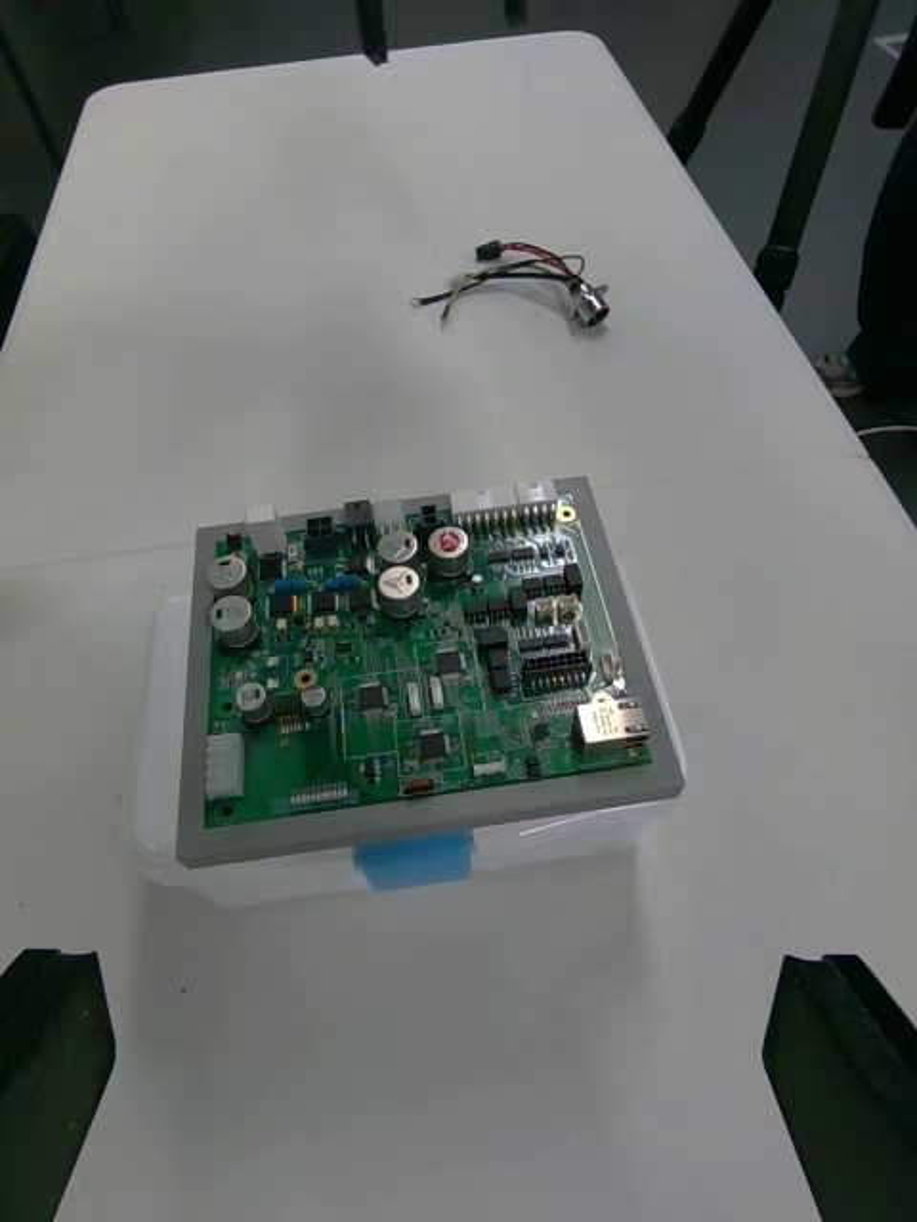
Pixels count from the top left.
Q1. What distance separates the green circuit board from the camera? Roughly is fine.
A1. The camera is 30cm from the green circuit board.

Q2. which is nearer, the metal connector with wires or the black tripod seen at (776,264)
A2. The metal connector with wires is in front.

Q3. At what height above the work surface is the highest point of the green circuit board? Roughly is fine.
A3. It reaches 16cm.

